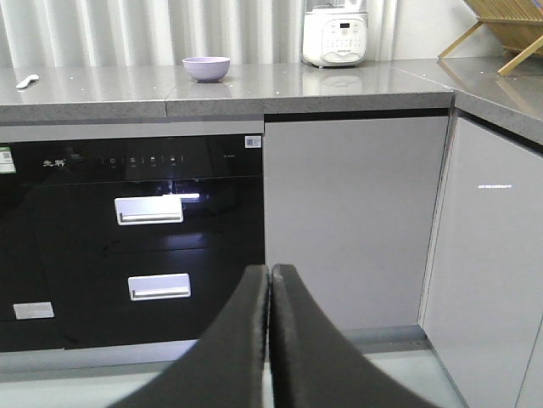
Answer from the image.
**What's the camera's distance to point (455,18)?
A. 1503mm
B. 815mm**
A. 1503mm

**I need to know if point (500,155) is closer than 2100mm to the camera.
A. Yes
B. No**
A. Yes

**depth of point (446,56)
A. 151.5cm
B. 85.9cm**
A. 151.5cm

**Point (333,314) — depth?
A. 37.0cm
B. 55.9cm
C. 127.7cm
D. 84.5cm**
C. 127.7cm

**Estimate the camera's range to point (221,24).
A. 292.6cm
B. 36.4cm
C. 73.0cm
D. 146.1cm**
D. 146.1cm

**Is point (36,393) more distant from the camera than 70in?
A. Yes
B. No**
B. No

